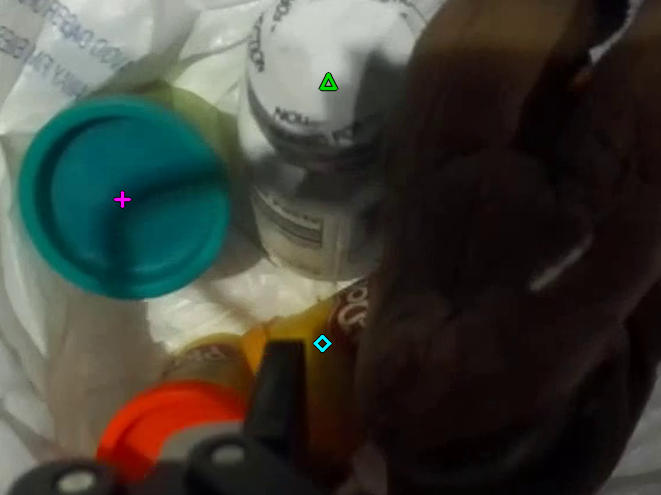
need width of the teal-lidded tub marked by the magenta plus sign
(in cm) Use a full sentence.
The real width of the teal-lidded tub marked by the magenta plus sign is roughly 5 cm.

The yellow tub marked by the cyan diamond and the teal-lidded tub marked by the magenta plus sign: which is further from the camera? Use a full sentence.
Of the yellow tub marked by the cyan diamond and the teal-lidded tub marked by the magenta plus sign, the more remote from the camera is the yellow tub.

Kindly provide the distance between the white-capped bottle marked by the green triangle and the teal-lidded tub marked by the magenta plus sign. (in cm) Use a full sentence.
Between the white-capped bottle marked by the green triangle and the teal-lidded tub marked by the magenta plus sign, the distance is 6 cm.

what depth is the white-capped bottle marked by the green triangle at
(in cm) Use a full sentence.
Seen from the camera, the white-capped bottle marked by the green triangle lies at a depth of 20 cm.

